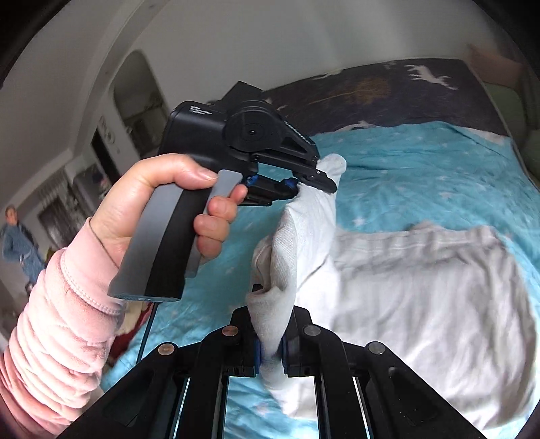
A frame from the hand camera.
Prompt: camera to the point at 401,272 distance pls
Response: The camera is 23.5 cm from the point at 401,272.

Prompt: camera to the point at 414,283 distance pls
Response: The camera is 21.3 cm from the point at 414,283.

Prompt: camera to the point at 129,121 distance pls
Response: The camera is 250.8 cm from the point at 129,121.

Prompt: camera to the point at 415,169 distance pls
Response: The camera is 49.8 cm from the point at 415,169.

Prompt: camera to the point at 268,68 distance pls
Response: The camera is 101.5 cm from the point at 268,68.

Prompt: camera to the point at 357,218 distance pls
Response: The camera is 36.9 cm from the point at 357,218.

